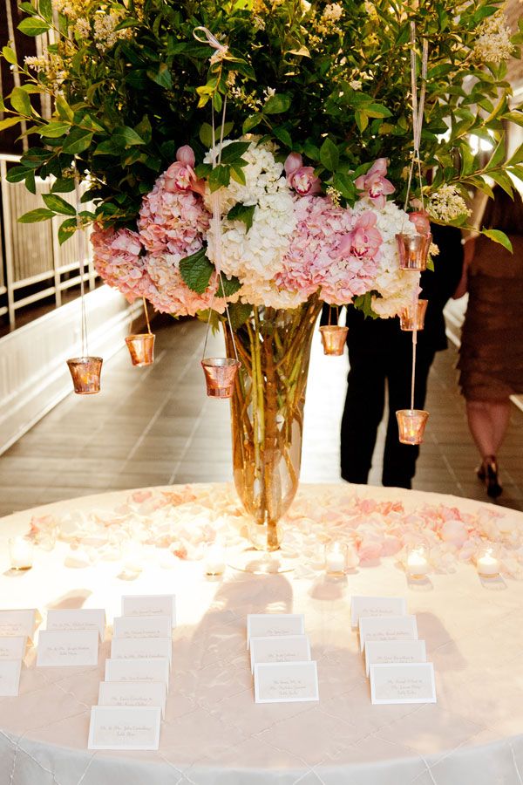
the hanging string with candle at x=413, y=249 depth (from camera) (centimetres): 207.1
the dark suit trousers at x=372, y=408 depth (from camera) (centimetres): 438.0
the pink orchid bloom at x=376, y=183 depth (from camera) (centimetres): 207.7
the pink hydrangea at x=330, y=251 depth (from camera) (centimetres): 205.9
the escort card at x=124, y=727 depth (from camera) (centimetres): 174.8
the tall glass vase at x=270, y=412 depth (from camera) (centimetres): 228.8
